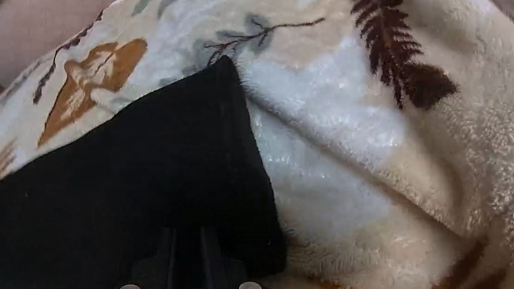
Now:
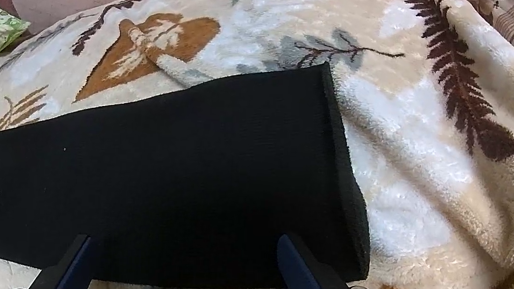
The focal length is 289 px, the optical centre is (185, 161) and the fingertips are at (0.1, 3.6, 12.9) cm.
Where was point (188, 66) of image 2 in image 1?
[115, 94]
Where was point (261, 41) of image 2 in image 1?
[179, 50]
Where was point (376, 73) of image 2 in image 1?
[287, 49]
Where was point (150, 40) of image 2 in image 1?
[88, 76]
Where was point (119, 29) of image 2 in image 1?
[65, 70]
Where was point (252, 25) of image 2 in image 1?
[173, 35]
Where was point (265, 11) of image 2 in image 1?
[183, 17]
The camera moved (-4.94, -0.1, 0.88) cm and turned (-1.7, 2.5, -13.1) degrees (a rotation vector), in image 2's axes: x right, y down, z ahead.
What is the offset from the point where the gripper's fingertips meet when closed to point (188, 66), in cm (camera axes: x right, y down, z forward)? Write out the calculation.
Same point in image 1: (115, 94)
Lens distortion: small
With the camera's turn undone = (115, 94) rotated by (1.7, -2.5, 13.1) degrees = (119, 68)
Shift in x = 119 − 188 = -69 px
Pixels from centre = 119 − 185 = -66 px
Depth = (focal length × move right − pixels from centre × move ahead) ÷ shift = (289 × (-4.94) − (-66) × 0.88) ÷ (-69) = (-1427.66 − (-58.08)) ÷ (-69) = -1369.58 ÷ (-69) = 19.8 cm
Right of the camera ≈ 0.2 cm
Down from the camera ≈ -6.8 cm
Offset = (right, down, depth) − fingertips = (0.2, -6.8, 19.8) − (0.1, 3.6, 12.9) = (0.1, -10.4, 6.9) cm
If I closed now, would that point be between the fingertips? no
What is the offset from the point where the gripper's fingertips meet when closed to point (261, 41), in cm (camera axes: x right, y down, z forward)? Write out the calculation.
Same point in image 1: (179, 50)
Lens distortion: too large to triangulate
Estimated depth ≈ 19.5 cm
Right of the camera ≈ 5.6 cm
Down from the camera ≈ -8.8 cm
Offset = (right, down, depth) − fingertips = (5.6, -8.8, 19.5) − (0.1, 3.6, 12.9) = (5.5, -12.4, 6.6) cm
If I closed now, would that point be between the fingertips? no
